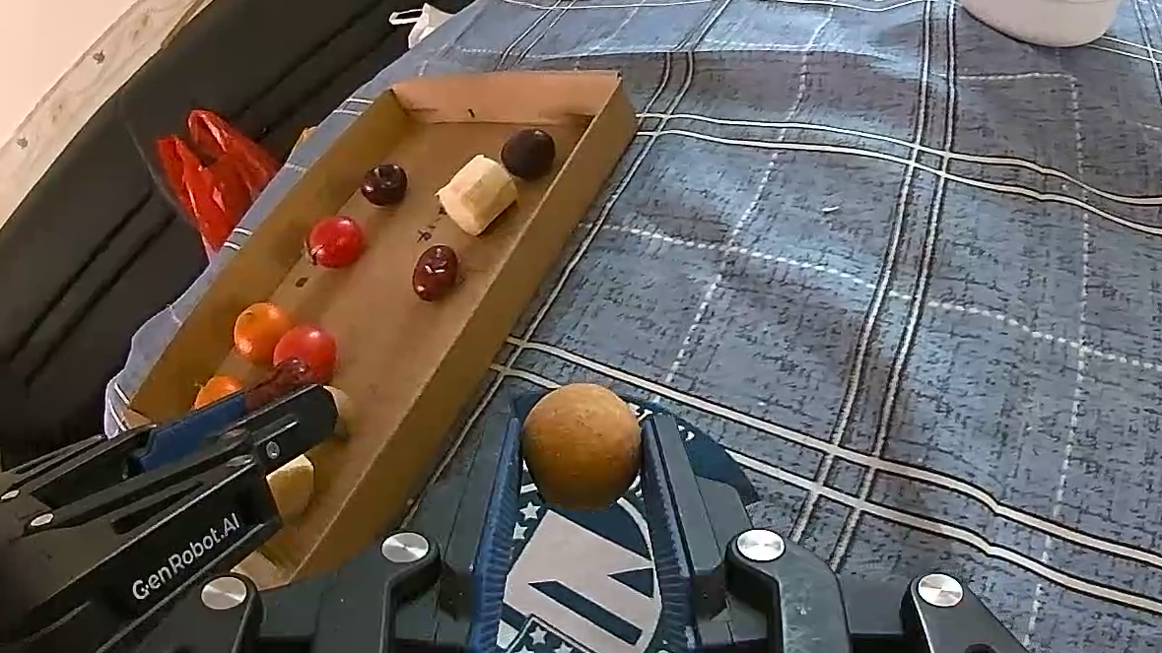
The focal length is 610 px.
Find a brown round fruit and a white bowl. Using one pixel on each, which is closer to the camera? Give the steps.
Brown round fruit: pixel (579, 431), depth ~ 11.2 cm
White bowl: pixel (1033, 14), depth ~ 23.4 cm
Comparison: 11.2 < 23.4
Closer: brown round fruit
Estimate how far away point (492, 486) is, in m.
0.094
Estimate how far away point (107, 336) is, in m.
1.042
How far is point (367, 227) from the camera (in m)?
0.369
